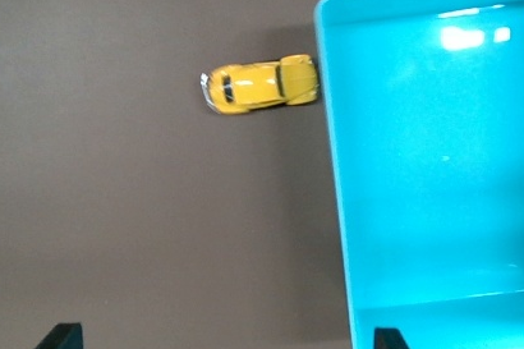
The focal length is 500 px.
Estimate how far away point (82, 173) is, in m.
0.523
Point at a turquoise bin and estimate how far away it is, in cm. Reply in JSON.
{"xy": [476, 88], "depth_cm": 49.8}
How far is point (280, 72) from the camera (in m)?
0.483
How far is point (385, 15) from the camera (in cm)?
48.4
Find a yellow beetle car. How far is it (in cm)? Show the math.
Pixel: (234, 88)
Edge pixels: (256, 63), (263, 107)
Size in the image = sqrt((263 - 256)^2 + (107 - 63)^2) = 45 px
True size: about 4.4 cm
Depth = focal length * true size / size in the image = 500 * 4.4 / 45 = 48.9 cm
